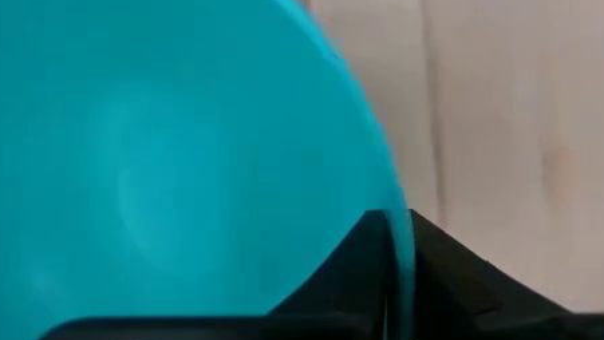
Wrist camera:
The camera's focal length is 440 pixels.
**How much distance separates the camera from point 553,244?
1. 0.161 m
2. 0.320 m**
1

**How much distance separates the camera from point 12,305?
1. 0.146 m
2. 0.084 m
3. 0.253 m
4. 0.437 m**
1

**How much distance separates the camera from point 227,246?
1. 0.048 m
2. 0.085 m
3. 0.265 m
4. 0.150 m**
4

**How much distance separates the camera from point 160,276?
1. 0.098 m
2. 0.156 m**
2

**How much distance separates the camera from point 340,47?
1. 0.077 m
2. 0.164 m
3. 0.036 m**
2

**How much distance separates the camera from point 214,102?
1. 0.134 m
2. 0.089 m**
1

